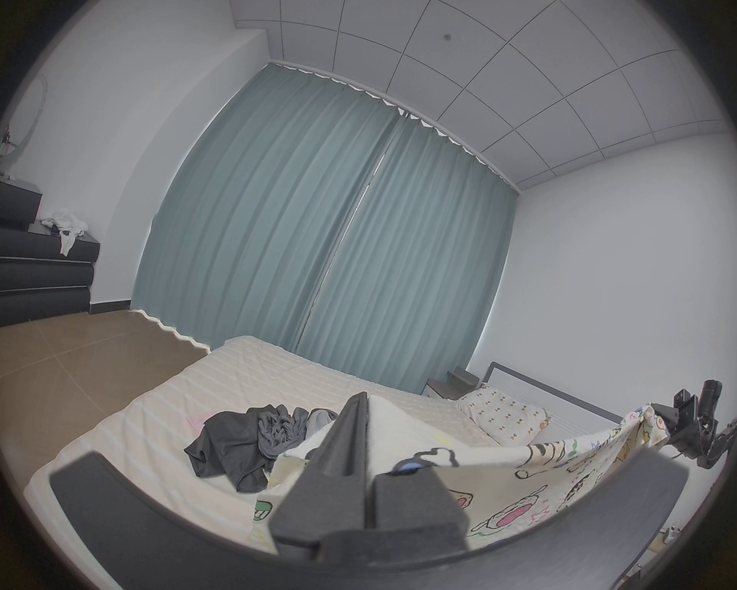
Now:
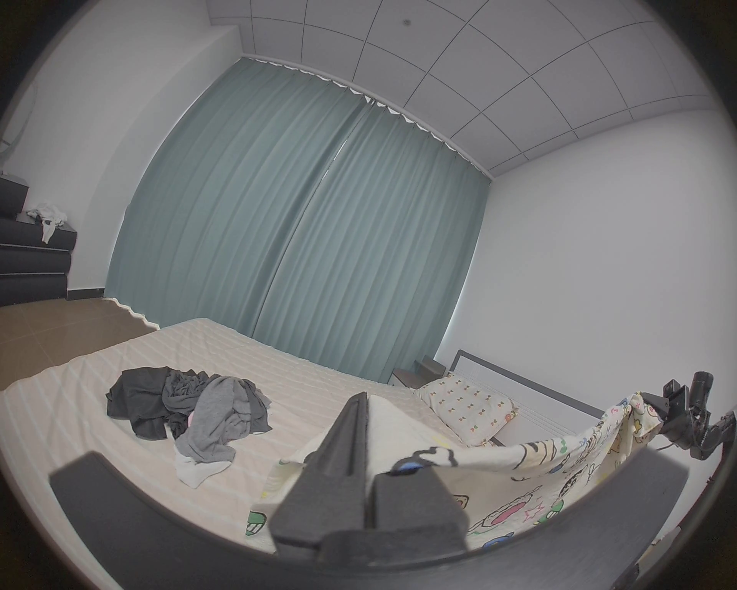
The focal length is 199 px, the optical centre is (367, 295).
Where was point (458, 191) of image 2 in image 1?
[490, 205]
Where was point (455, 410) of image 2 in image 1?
[494, 420]
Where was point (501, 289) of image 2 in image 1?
[532, 304]
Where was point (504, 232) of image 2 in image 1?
[534, 248]
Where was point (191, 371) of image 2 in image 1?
[271, 407]
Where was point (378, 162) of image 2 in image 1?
[416, 177]
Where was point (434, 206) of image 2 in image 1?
[468, 221]
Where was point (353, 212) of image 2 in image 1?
[394, 228]
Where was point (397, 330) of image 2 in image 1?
[434, 343]
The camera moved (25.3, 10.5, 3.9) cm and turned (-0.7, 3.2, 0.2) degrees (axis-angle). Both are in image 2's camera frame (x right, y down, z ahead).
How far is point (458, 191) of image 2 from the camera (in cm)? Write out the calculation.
Same point in image 1: (490, 205)
Lens distortion: too large to triangulate
Estimated depth ≈ 187.8 cm
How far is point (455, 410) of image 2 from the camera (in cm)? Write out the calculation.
Same point in image 1: (494, 420)
Lens distortion: too large to triangulate
Estimated depth ≈ 108.7 cm
